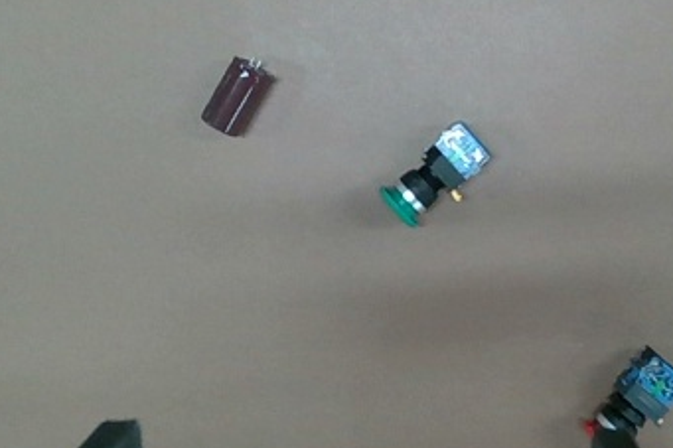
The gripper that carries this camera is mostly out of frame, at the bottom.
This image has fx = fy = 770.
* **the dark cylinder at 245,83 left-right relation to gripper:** left
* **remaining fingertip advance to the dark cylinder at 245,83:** 38.3 cm
